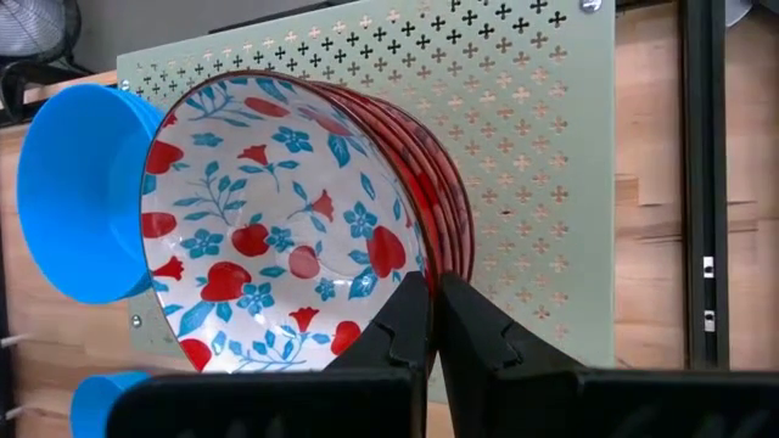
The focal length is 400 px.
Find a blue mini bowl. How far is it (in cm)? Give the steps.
Position in the image: (90, 134)
Edges: (79, 300), (93, 84)
Apparent size = sqrt((93 - 79)**2 + (300 - 84)**2) = 216 px
True size ~ 11.9 cm
Distance = focal length * true size / apparent size = 400 * 11.9 / 216 = 22.0 cm
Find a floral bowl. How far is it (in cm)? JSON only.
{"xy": [285, 247], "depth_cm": 16.3}
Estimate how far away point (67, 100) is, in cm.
21.0
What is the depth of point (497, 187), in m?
0.194
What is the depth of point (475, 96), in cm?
19.6
